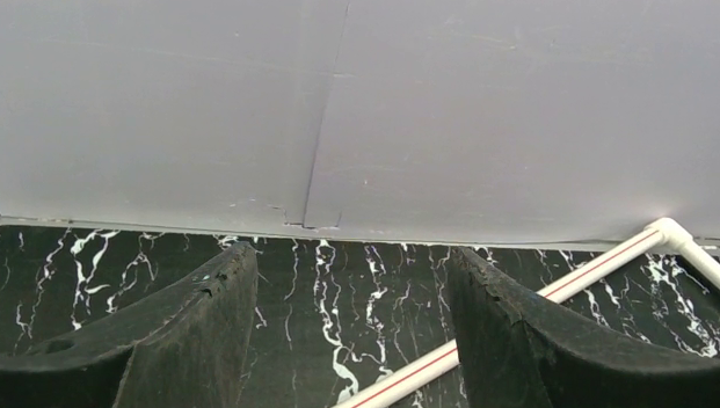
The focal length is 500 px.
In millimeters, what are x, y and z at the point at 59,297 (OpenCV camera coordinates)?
(-314, 98, 520)

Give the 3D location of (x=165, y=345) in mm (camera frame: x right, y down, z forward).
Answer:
(-31, 23, 80)

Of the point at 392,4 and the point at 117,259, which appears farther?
the point at 117,259

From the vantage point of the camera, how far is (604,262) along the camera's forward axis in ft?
2.163

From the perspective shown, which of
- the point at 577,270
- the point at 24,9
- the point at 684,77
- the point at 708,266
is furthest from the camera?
the point at 708,266

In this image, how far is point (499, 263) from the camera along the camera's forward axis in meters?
0.661

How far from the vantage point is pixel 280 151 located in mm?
541

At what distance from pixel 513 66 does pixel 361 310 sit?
309 millimetres

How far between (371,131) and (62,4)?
300 millimetres

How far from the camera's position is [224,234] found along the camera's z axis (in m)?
0.612

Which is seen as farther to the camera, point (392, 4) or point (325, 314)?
point (325, 314)

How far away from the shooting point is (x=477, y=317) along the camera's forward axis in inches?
4.48

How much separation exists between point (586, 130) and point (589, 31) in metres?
0.131

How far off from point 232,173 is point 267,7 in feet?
0.667

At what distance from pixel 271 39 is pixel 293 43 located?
2.0cm

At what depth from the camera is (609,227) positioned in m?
0.713

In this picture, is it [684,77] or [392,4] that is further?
[684,77]

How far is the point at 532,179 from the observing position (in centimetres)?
61.7

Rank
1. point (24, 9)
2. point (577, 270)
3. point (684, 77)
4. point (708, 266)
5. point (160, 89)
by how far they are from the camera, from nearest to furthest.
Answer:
point (24, 9), point (160, 89), point (684, 77), point (577, 270), point (708, 266)

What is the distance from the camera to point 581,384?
61 millimetres

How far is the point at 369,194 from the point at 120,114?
0.283 meters

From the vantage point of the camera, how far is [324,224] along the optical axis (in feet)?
2.088

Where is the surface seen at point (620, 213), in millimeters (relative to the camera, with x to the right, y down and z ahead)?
(361, 14, 691)
